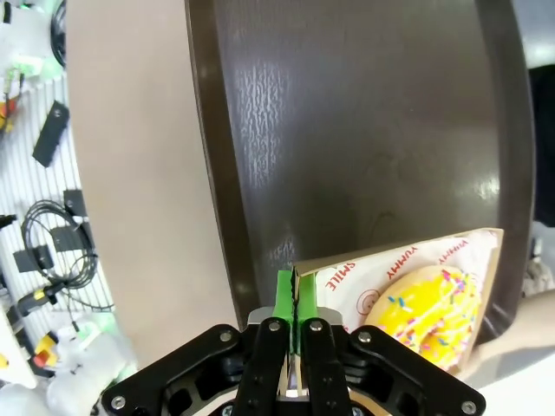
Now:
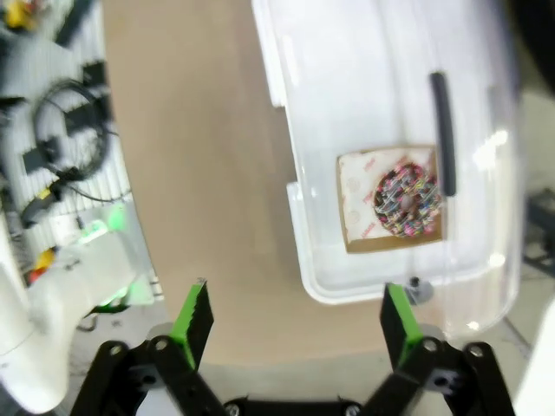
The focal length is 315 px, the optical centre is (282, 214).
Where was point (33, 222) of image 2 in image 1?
[29, 312]
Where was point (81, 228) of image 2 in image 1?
[77, 330]
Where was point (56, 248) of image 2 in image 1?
[54, 337]
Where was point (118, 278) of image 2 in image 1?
[112, 371]
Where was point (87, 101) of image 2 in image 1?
[70, 226]
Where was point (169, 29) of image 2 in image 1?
[141, 212]
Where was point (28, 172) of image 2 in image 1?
[20, 271]
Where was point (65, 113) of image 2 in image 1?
[51, 230]
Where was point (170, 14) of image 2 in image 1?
[140, 198]
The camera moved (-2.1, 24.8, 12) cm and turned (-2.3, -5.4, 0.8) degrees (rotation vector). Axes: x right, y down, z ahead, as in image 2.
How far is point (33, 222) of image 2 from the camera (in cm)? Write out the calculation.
In image 1: (29, 312)
Lens distortion: too large to triangulate
Depth: about 63.4 cm
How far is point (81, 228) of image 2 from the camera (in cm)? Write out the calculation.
In image 1: (77, 330)
Lens distortion: too large to triangulate
Depth: about 58.8 cm
